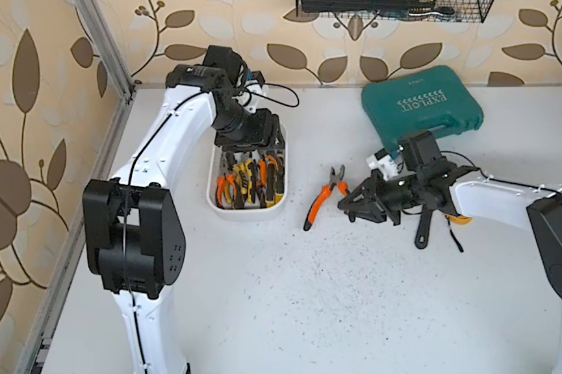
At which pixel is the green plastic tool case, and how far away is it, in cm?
(432, 102), 113.3 cm
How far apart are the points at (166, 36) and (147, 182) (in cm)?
70.0
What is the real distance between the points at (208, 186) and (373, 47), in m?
0.518
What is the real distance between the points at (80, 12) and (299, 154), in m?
0.577
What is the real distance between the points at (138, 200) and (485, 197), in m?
0.449
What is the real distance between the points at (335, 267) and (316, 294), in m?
0.066
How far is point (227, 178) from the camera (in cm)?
101.6
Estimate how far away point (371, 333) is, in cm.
84.9
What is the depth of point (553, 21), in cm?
111.4
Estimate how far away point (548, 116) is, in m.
1.178
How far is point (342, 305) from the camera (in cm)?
88.1
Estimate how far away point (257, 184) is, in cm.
101.9
